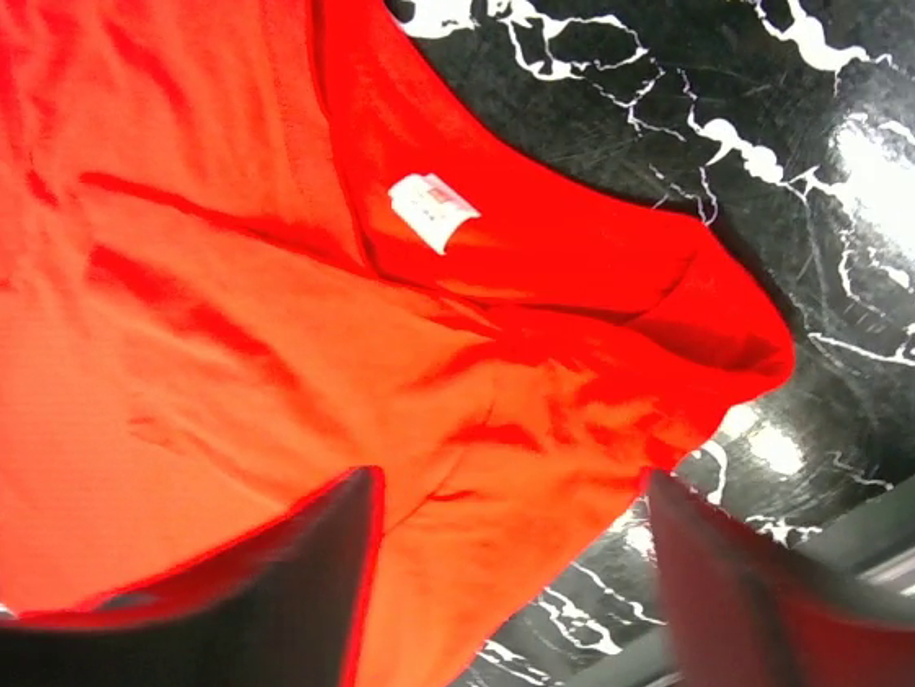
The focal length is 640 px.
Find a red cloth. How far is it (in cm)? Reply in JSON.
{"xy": [224, 330], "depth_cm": 31.1}
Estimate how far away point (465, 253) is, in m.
0.242
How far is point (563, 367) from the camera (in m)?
0.257
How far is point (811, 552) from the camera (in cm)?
26.7
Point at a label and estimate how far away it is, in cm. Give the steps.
Location: (428, 204)
Endpoints: (402, 179), (454, 229)
Span in pixels = √((454 - 402)² + (229 - 179)²) = 72 px
True span ≈ 2.6 cm
Depth = focal length · true span / span in pixels = 640 · 2.6 / 72 = 23.1 cm
